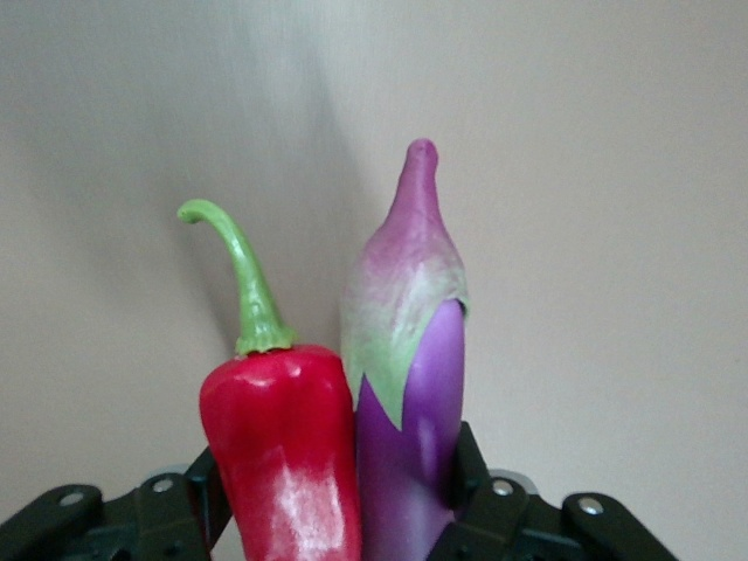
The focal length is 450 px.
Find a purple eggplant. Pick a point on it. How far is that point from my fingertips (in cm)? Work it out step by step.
Where the fingertips would meet: at (349, 456), depth ≈ 16.4 cm
Purple eggplant: at (406, 292), depth ≈ 11.4 cm
Ahead = object depth − fingertip depth = 11.4 − 16.4 = -5.0 cm
Right of the fingertips ≈ 1.7 cm
Down from the fingertips ≈ -6.0 cm
Straight-line distance = √(ahead² + right² + down²) = √((-5.0)² + 1.7² + (-6.0)²) = 8.0 cm
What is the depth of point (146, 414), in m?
0.22
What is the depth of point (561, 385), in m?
0.25
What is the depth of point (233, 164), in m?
0.21
